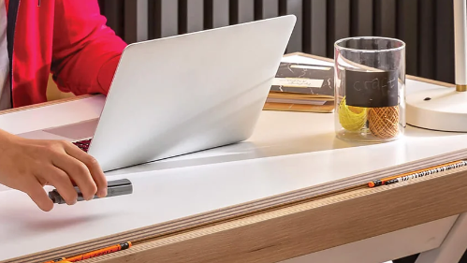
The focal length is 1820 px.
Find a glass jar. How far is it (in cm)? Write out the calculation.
Location: (370, 89)
Endpoints: (369, 36), (370, 140)
Size in the image = sqrt((370 - 369)^2 + (140 - 36)^2) = 104 px
Physical size ≈ 15.0 cm
Distance = focal length * physical size / size in the image = 1820 * 15.0 / 104 = 262.5 cm
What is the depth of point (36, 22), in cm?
294.0
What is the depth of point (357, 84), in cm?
262.2
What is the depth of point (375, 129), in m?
2.623
